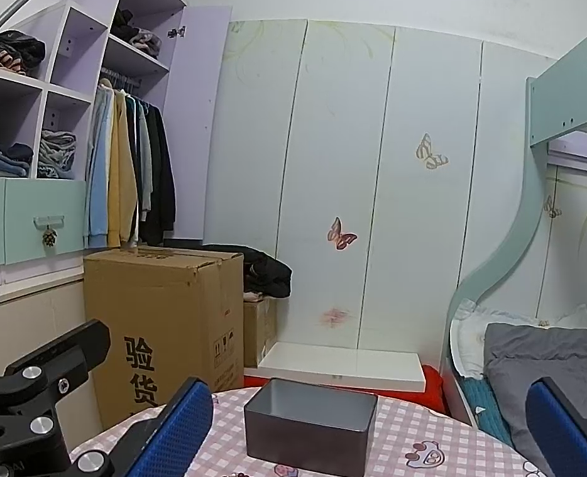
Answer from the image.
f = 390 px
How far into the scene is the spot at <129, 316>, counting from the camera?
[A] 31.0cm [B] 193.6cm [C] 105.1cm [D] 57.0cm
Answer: [C] 105.1cm
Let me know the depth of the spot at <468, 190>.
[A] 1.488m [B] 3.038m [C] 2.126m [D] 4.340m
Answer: [A] 1.488m
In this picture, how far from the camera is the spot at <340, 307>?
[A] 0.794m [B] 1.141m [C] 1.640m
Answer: [C] 1.640m
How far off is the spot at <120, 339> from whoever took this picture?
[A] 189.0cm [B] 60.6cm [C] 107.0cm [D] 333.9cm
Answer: [C] 107.0cm
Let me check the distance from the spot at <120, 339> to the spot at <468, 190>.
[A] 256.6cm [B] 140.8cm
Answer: [B] 140.8cm
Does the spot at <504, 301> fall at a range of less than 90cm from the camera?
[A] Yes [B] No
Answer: [B] No
